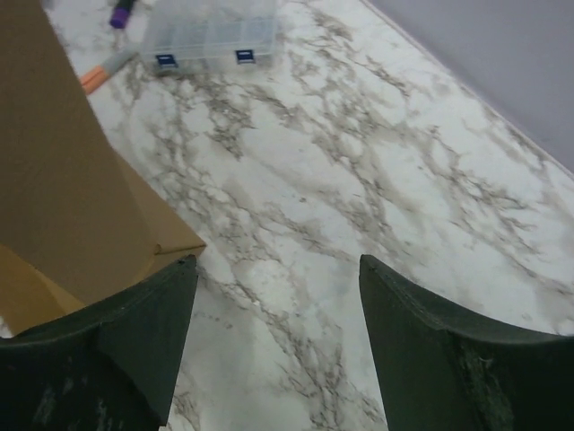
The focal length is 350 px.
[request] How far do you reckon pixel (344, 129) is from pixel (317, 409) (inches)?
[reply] 13.2 in
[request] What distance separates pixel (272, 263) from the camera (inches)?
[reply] 15.5 in
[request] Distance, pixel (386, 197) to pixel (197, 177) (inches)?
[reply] 9.4 in
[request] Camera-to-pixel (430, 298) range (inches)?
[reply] 3.7 in
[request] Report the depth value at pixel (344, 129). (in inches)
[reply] 18.6 in
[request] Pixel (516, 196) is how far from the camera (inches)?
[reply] 16.1 in
